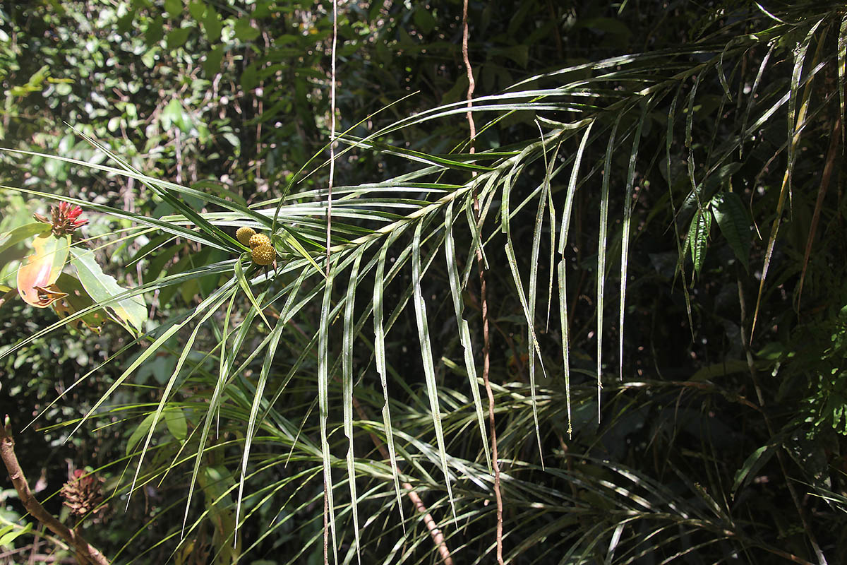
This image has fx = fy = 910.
| the long narrow green leaflet at (x=791, y=157) vs the red flower bract farther | red flower bract |
| farthest of the broad green leaf at (x=109, y=289) and the dried brown cone at (x=84, y=495) | dried brown cone |
| the dried brown cone at (x=84, y=495) breadth (mm) | 50 |
| closer one (the reddish-orange leaf at (x=42, y=268), the sunlit leaf blade at (x=429, y=359)) | sunlit leaf blade |
| the long narrow green leaflet at (x=791, y=157) len (mm) | 293 |
